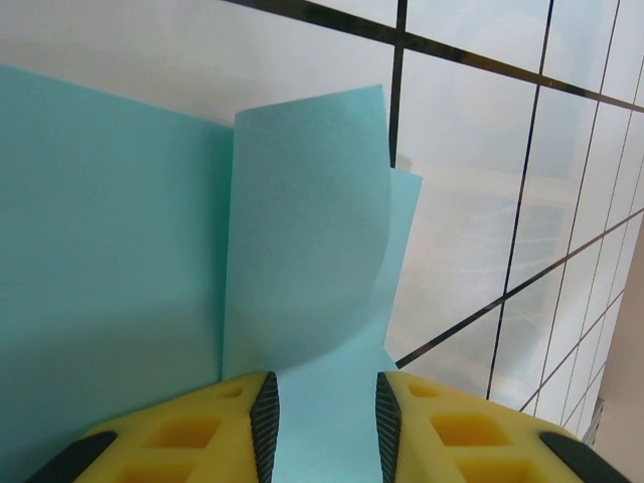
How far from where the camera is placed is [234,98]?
7.3 centimetres

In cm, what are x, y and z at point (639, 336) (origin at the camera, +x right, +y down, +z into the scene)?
(44.6, 13.0, 55.1)

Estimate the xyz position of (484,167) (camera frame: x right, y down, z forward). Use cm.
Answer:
(6.2, -2.9, 14.9)

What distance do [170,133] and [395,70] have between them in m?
0.063

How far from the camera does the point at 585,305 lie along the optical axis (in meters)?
0.338

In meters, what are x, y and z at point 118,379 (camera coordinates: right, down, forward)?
(-0.035, 0.024, 0.069)

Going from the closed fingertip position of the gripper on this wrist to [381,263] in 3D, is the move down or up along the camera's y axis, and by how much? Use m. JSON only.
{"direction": "up", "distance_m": 0.028}

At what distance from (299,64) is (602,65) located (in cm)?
22.7

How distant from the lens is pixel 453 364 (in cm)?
16.9

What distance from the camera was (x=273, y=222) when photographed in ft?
0.312

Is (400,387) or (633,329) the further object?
(633,329)

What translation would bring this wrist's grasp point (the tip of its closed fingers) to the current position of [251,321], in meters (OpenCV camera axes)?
(-0.018, -0.015, 0.002)

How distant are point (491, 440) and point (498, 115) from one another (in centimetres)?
12.1

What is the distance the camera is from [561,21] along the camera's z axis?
17.0cm

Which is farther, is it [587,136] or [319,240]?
[587,136]

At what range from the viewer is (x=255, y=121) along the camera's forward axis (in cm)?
7.8

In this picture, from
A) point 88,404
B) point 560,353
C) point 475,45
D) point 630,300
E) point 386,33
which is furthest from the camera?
point 630,300

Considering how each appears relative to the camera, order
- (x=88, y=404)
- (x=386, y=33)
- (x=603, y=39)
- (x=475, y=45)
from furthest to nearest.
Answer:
1. (x=603, y=39)
2. (x=475, y=45)
3. (x=386, y=33)
4. (x=88, y=404)

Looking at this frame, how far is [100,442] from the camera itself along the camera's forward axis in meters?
0.061

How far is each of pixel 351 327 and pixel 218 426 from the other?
0.064m

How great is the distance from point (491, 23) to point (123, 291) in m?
0.136

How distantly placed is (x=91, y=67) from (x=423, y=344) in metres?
0.130

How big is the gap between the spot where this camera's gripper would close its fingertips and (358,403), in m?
0.043

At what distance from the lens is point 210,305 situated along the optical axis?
0.260ft

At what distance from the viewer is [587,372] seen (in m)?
0.425

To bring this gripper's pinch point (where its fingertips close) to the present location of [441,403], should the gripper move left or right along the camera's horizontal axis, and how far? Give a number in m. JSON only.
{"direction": "right", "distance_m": 0.021}
